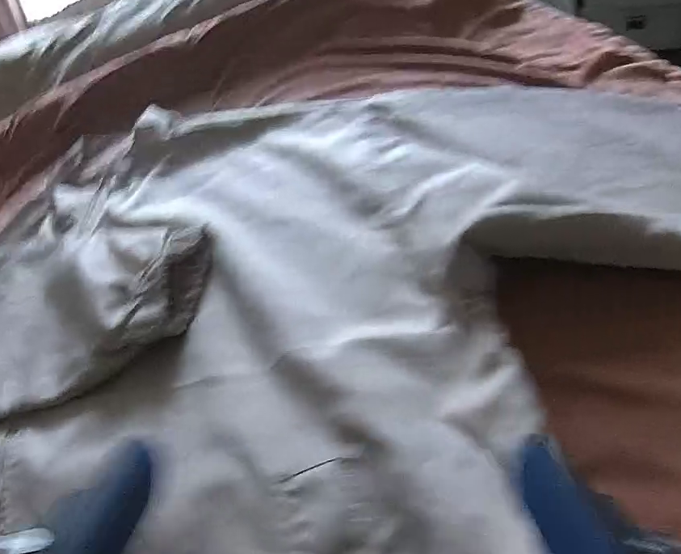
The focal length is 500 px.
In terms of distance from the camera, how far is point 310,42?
66.0 cm

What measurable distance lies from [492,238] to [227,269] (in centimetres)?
15.1

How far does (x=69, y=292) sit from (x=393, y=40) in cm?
44.8

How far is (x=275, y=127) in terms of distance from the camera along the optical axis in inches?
17.63

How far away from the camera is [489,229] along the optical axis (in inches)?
9.50

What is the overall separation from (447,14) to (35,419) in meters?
0.611

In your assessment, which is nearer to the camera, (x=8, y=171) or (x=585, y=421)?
(x=585, y=421)

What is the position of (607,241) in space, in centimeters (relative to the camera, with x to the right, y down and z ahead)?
(13.0, -1.9, 22.5)

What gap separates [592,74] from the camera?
38.2 centimetres

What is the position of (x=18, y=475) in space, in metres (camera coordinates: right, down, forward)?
(-0.173, 0.103, 0.220)

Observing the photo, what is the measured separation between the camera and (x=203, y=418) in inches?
8.53

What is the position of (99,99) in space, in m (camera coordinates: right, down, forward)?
(-0.381, -0.289, 0.719)

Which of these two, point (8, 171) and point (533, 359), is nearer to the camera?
point (533, 359)

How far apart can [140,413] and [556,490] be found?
209mm

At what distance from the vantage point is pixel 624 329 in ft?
0.772

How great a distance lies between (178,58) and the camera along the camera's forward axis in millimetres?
711

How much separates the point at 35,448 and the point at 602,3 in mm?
1486

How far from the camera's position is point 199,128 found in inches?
19.73

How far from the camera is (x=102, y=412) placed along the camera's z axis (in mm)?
245

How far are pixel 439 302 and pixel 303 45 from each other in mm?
560
